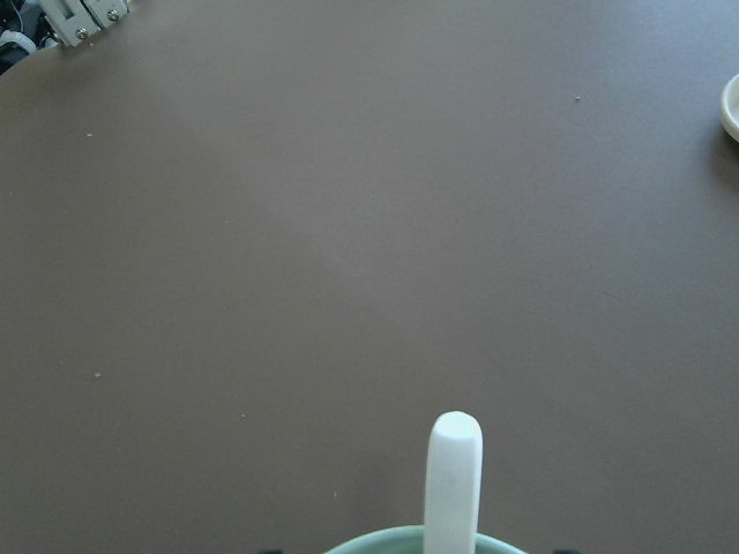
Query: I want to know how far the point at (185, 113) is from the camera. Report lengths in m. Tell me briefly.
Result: The distance between the lens and the point at (185, 113) is 0.408 meters.
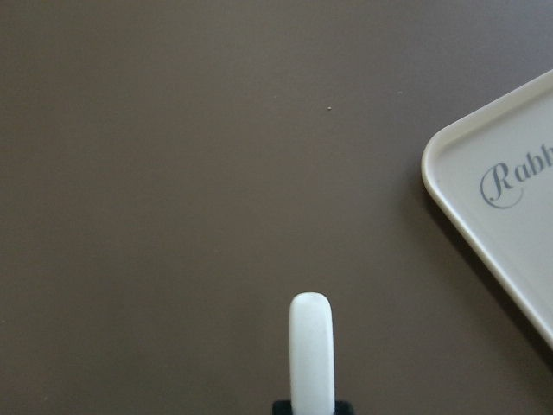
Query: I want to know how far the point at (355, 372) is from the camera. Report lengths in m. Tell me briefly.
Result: The distance between the lens and the point at (355, 372) is 0.227 meters.
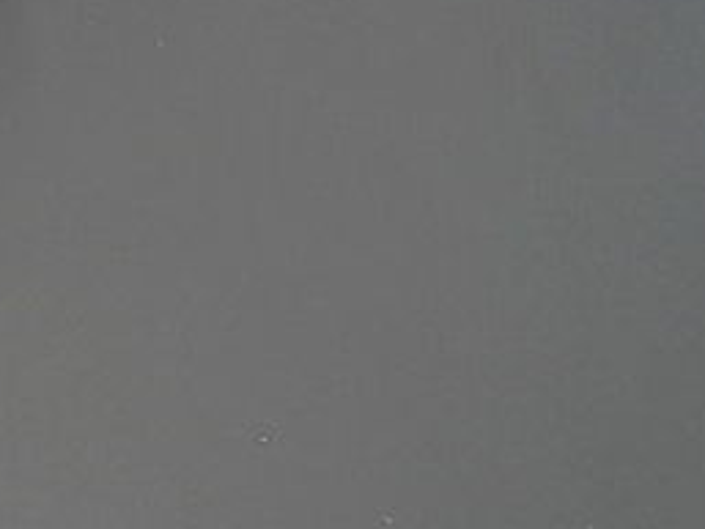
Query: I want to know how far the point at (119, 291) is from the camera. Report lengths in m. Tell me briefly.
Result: The distance between the lens and the point at (119, 291) is 0.371 meters.
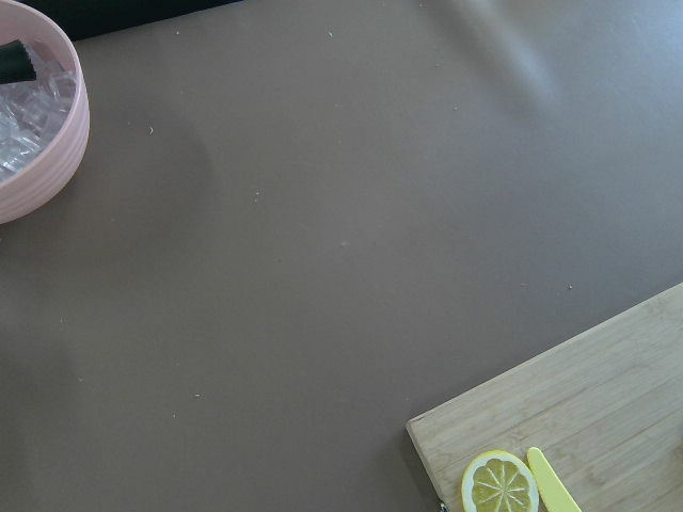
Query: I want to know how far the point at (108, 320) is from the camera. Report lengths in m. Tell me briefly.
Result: The distance between the lens and the point at (108, 320) is 0.404 meters.
